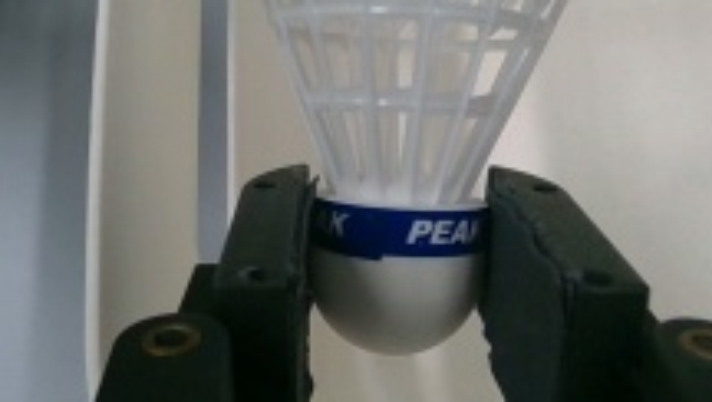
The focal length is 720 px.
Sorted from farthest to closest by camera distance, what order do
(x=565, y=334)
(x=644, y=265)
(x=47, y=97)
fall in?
(x=47, y=97)
(x=644, y=265)
(x=565, y=334)

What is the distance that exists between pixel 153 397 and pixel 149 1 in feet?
0.259

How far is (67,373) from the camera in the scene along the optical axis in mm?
242

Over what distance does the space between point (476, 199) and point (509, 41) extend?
0.074 feet

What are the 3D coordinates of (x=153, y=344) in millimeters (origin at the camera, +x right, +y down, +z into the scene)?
(-20, 14, 69)

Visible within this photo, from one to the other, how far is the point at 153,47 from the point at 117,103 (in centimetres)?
1.9

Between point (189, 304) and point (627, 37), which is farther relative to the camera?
point (627, 37)

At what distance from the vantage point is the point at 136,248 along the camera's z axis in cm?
10.6

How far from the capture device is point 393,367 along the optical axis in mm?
229

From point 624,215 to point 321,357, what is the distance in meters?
0.107

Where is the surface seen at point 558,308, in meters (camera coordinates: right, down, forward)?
(0.021, 0.011, 0.075)

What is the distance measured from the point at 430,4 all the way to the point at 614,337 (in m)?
0.040

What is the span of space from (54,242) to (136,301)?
16.8 centimetres

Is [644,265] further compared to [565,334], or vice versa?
[644,265]

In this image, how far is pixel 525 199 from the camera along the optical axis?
9.4cm

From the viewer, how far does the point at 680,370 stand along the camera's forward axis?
0.217ft

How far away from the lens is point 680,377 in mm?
65

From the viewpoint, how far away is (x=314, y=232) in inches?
3.75

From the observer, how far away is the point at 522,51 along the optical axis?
0.084m

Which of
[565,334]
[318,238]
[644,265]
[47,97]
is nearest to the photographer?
[565,334]

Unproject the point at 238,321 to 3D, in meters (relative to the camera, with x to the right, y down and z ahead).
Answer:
(-0.012, 0.012, 0.074)

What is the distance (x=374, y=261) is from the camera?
9.1 cm

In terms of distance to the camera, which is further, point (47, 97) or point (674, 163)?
point (47, 97)
